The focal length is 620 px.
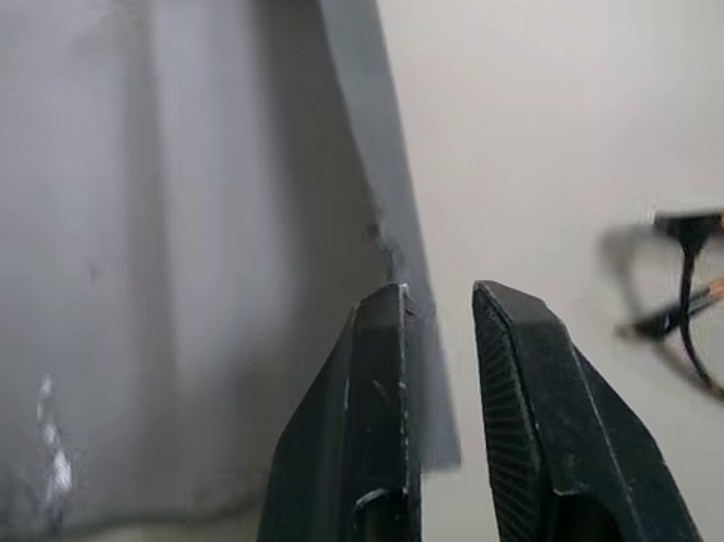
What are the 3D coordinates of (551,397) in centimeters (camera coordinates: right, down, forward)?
(2.1, 1.4, 6.7)

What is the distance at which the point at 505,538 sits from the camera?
0.246 feet

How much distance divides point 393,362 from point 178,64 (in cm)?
13.7

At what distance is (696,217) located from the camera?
0.489ft

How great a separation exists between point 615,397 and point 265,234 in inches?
3.97

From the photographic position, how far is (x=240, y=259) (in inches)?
5.94

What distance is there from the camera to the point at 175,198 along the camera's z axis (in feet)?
0.528

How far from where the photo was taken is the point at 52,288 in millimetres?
145

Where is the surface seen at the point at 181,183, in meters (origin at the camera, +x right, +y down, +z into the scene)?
(-0.047, -0.023, 0.163)

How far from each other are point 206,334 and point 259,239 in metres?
0.026

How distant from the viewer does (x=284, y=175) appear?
15.8 cm

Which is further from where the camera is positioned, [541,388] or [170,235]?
[170,235]

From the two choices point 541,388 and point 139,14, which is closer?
point 541,388

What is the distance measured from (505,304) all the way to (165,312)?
9.1 cm

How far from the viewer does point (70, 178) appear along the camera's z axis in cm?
16.0

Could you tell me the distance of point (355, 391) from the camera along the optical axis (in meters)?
0.070

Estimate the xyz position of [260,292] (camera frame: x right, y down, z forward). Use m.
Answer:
(-0.023, 0.005, 0.146)

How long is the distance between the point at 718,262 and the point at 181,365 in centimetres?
13.4

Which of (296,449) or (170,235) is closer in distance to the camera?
(296,449)

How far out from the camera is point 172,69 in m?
0.176
